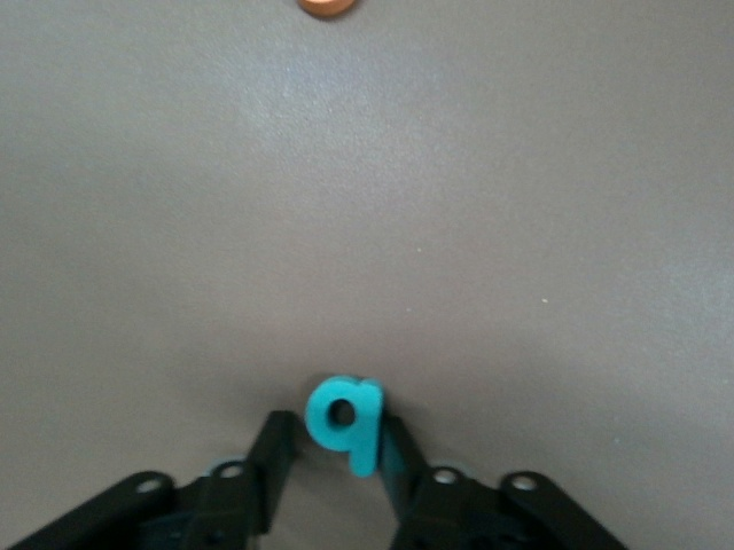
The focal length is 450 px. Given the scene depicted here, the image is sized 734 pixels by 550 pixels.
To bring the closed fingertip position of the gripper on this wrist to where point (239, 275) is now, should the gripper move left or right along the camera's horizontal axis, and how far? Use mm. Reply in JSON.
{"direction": "left", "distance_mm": 35}

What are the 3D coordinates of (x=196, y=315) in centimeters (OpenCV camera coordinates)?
(-6.2, 1.4, 15.8)

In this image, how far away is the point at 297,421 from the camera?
0.157 meters

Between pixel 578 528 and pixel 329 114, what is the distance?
13.7cm

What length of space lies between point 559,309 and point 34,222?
189 mm

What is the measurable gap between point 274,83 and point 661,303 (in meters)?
0.150

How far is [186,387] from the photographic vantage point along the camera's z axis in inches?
6.26

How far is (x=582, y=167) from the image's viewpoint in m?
0.146

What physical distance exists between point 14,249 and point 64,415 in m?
0.064

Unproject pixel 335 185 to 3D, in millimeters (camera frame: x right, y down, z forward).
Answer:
(-12, -31, 152)

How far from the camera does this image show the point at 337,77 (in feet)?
0.494

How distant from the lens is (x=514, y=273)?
0.149 metres

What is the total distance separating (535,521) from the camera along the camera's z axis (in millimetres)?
97

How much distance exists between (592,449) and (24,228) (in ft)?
0.710

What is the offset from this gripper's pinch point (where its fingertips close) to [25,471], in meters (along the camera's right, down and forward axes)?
(-0.118, 0.013, 0.001)

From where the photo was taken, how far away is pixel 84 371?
162 mm

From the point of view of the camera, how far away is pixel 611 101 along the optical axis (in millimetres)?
145

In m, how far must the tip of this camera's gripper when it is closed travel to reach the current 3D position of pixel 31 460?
0.116

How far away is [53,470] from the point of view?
0.537 feet

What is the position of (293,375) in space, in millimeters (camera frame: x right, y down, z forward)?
(-27, 35, 156)

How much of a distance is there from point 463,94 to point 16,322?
181 millimetres
